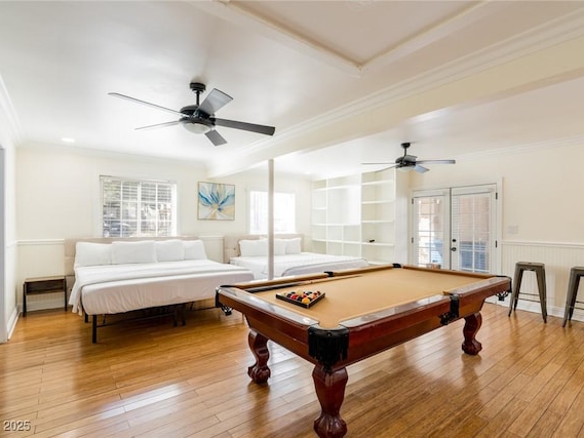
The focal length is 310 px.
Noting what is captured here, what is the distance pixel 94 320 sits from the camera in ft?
11.0

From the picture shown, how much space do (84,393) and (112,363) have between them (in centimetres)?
51

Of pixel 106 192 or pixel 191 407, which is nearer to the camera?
pixel 191 407

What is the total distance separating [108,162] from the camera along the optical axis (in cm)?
537

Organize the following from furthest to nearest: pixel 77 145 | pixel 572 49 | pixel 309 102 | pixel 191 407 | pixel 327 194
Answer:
pixel 327 194
pixel 77 145
pixel 309 102
pixel 191 407
pixel 572 49

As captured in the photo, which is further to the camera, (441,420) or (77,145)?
(77,145)

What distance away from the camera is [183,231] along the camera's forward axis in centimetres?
602

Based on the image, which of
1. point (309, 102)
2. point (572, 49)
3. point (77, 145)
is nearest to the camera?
point (572, 49)

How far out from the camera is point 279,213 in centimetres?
740

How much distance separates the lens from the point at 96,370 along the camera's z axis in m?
2.75

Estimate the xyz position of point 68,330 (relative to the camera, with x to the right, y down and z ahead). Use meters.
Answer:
(-2.65, 1.33, 3.76)

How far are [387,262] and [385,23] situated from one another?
5.34 m

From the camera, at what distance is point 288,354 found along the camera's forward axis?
3.07 metres

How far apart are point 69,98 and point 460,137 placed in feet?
15.1

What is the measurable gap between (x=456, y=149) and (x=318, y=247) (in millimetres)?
4077

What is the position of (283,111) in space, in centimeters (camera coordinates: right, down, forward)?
(-8, -115, 330)

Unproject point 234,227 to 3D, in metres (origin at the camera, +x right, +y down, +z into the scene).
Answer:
(-1.22, 0.18, 6.67)

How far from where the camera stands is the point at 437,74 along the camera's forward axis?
7.72ft

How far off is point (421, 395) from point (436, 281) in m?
1.03

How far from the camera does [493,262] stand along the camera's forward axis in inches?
195

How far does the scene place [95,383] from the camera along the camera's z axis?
254 centimetres

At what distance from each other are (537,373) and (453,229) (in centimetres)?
318
